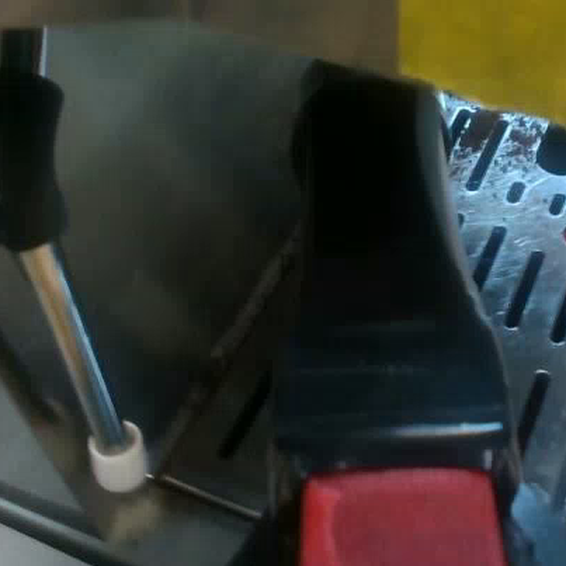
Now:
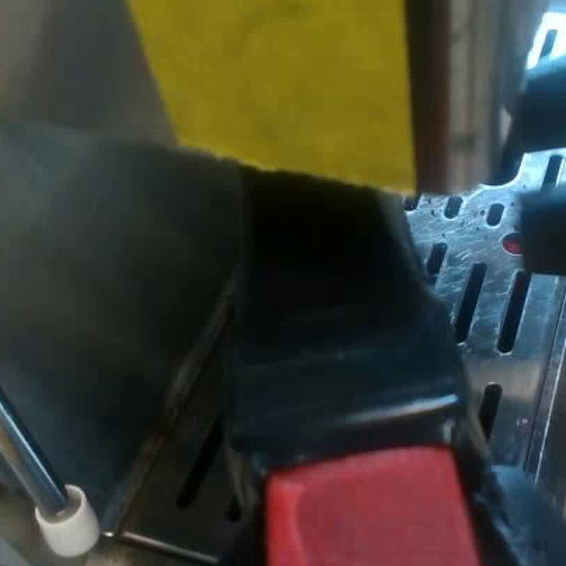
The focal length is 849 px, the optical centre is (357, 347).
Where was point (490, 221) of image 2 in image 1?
[552, 210]
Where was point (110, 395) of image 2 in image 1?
[167, 338]
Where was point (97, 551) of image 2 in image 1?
[140, 490]
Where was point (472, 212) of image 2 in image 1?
[535, 199]
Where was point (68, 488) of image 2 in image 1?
[125, 424]
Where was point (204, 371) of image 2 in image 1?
[254, 326]
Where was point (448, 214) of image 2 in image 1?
[510, 198]
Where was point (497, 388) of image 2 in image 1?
[546, 377]
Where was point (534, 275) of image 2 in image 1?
out of view
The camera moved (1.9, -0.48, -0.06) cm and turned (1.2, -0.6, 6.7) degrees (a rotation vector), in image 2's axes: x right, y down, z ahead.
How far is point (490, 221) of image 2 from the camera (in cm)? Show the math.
In image 1: (552, 210)
Lens distortion: small
Corrected for the turn = (552, 210) rotated by (-1.2, 0.6, -6.7) degrees = (544, 206)
Parallax in x = 544 − 490 = 54 px
Pixels from centre = 544 − 357 = 187 px
Depth = (focal length × move right − pixels from centre × move ahead) ÷ parallax = (849 × 1.9 − 187 × (-0.06)) ÷ 54 = (1613.1 − (-11.22)) ÷ 54 = 1624.32 ÷ 54 = 30.1 cm
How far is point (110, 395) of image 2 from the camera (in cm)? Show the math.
In image 1: (167, 338)
Lens distortion: small
Corrected for the turn = (167, 338) rotated by (-1.2, 0.6, -6.7) degrees = (178, 377)
Parallax in x = 178 − 110 = 68 px
Pixels from centre = 178 − 357 = -179 px
Depth = (focal length × move right − pixels from centre × move ahead) ÷ parallax = (849 × 1.9 − (-179) × (-0.06)) ÷ 68 = (1613.1 − 10.74) ÷ 68 = 1602.36 ÷ 68 = 23.6 cm
